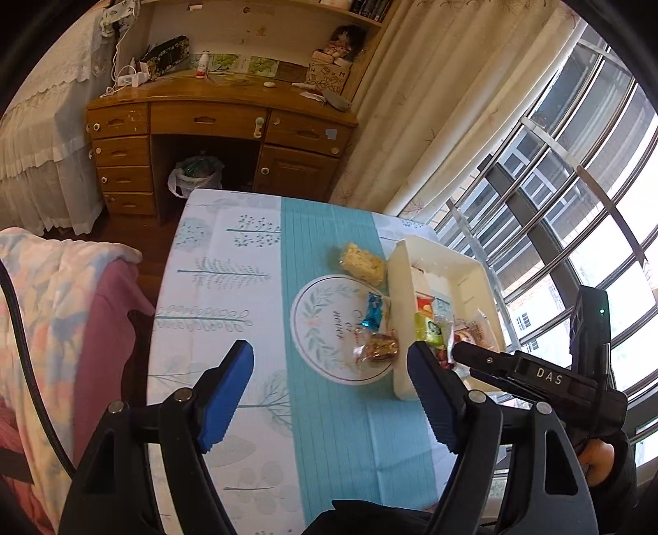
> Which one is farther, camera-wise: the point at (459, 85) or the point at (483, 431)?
The point at (459, 85)
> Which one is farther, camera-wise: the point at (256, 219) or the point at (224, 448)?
The point at (256, 219)
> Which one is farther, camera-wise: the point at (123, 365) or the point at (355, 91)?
The point at (355, 91)
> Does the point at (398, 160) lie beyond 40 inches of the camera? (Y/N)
N
